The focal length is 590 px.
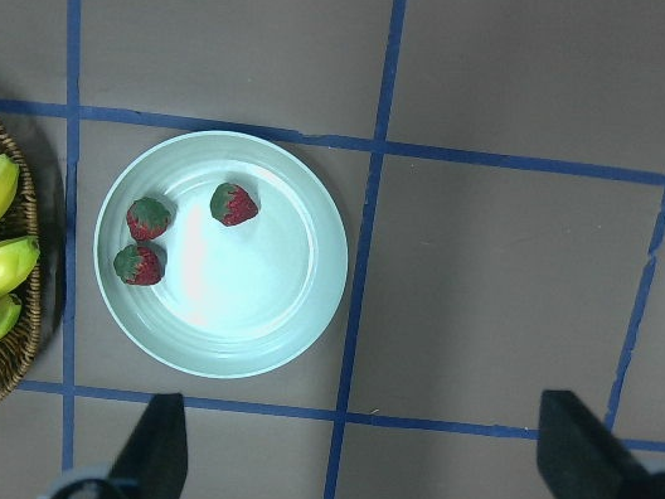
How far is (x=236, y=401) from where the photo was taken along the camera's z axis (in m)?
0.51

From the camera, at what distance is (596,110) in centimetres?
46.6

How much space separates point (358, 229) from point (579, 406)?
353mm

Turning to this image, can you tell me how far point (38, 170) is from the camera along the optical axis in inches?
18.20

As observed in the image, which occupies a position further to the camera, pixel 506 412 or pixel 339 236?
pixel 506 412

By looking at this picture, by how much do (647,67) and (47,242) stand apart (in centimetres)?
49.4

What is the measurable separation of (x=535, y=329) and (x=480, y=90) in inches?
8.09

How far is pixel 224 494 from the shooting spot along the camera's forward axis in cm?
53.2

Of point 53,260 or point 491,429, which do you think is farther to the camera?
point 491,429

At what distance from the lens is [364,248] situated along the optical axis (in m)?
0.48

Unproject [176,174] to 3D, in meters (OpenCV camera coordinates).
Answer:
(-0.120, -0.058, 0.454)

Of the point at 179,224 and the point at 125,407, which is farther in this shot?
the point at 125,407

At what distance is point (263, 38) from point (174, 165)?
0.12 metres

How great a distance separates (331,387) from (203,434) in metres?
0.12

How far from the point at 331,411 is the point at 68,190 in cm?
28.7

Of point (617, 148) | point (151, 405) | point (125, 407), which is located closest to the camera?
point (151, 405)

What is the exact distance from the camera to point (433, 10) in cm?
44.6

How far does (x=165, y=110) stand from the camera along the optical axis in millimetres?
456

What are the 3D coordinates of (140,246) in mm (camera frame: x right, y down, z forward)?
(-152, -2, 463)

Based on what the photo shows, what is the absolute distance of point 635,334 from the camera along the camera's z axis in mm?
511

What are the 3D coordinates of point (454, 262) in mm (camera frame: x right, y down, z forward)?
(100, 11, 490)

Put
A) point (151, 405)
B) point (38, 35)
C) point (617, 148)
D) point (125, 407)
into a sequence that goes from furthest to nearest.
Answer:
point (125, 407)
point (617, 148)
point (38, 35)
point (151, 405)

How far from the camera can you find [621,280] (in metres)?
0.50
